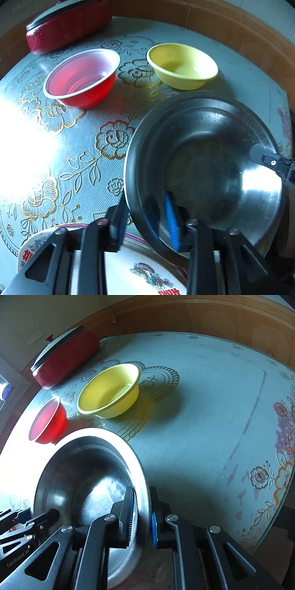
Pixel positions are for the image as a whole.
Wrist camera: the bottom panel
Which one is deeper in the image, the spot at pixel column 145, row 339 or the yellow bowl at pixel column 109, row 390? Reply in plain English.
The farther one is the spot at pixel column 145, row 339.
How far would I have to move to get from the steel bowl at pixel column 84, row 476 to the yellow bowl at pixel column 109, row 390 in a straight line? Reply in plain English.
That's roughly 169mm.
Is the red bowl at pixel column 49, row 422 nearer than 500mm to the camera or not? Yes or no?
Yes
